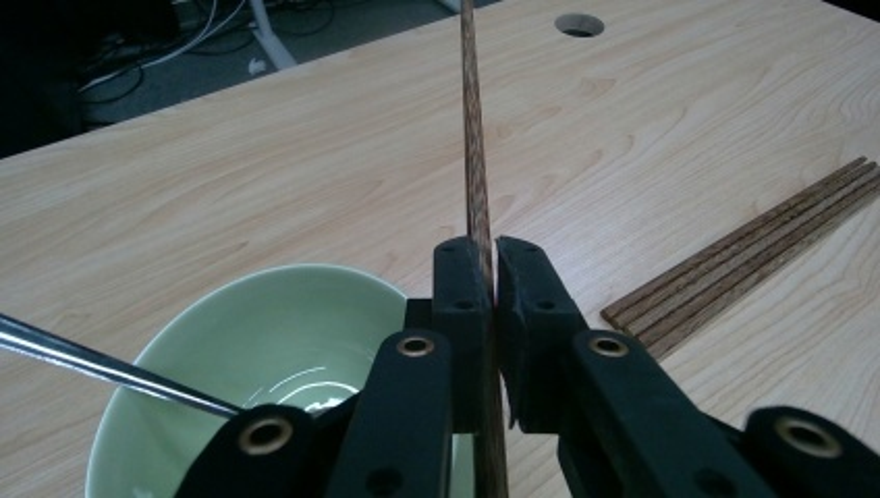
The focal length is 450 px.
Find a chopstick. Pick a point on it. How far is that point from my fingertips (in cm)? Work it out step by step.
Where the fingertips would meet: pixel (478, 279), depth: about 11.4 cm
Chopstick: pixel (671, 306), depth: about 24.9 cm
Ahead = object depth - fingertip depth = 24.9 - 11.4 = 13.5 cm
Right of the fingertips: about 11.9 cm
Down from the fingertips: about 2.4 cm
Total distance = sqrt(ahead^2 + right^2 + down^2) = sqrt(13.5^2 + 11.9^2 + 2.4^2) = 18.2 cm
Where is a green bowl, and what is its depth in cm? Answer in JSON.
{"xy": [277, 339], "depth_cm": 20.0}
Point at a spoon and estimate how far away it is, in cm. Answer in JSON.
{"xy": [25, 339], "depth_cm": 14.4}
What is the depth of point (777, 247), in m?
0.273
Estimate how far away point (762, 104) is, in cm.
36.9
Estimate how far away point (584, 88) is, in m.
0.384
